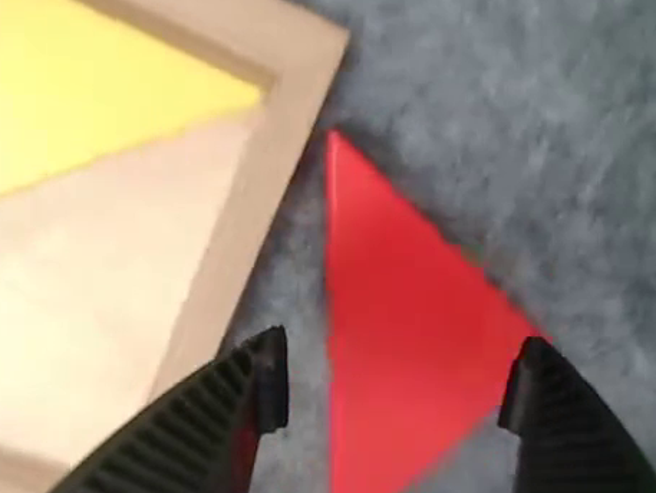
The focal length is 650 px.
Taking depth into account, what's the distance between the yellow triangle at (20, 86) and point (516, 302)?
10.7 centimeters
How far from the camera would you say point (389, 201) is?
12.7 centimeters
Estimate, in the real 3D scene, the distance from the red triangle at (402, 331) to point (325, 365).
2.1 centimeters
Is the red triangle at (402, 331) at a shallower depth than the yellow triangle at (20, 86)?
no
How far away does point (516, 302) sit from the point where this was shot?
14.2 centimeters
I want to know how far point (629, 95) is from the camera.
13.0 centimeters
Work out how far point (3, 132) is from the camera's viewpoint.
11.6 centimeters
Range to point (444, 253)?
13.1 centimeters
